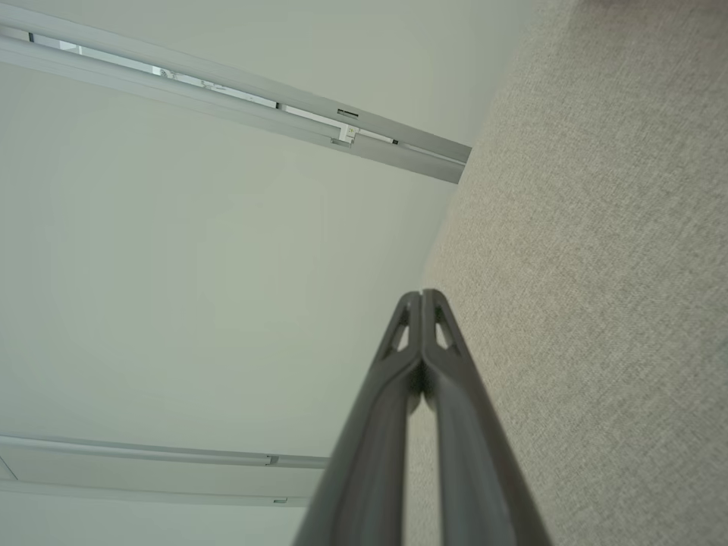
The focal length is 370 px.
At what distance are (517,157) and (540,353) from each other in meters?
0.147

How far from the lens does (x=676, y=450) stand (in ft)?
0.390

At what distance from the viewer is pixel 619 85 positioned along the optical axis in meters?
0.177

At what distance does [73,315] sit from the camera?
856 mm

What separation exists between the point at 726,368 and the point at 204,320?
0.902m

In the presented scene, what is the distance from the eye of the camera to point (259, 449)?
113.9 centimetres

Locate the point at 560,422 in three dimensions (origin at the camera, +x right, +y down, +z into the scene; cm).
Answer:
(9.6, 7.4, 17.4)

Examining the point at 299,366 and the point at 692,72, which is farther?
the point at 299,366

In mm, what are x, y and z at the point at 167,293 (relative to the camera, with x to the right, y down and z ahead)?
(-410, 44, 833)

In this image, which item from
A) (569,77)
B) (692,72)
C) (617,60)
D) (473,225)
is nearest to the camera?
(692,72)

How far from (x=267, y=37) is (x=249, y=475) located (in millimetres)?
1125

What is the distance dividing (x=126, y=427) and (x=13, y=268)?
1.650 ft

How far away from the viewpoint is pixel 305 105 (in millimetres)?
635

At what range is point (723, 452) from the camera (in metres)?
0.105

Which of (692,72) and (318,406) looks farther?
(318,406)

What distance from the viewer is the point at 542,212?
219 millimetres

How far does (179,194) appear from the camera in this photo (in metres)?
0.716

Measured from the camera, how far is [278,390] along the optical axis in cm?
100.5

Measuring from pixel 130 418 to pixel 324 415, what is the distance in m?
0.504

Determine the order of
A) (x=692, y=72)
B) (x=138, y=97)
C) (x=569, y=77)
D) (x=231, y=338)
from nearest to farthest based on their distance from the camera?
1. (x=692, y=72)
2. (x=569, y=77)
3. (x=138, y=97)
4. (x=231, y=338)

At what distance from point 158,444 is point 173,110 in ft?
3.017

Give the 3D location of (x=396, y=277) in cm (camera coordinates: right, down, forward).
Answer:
(7.1, 1.0, 81.7)

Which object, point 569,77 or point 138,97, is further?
point 138,97
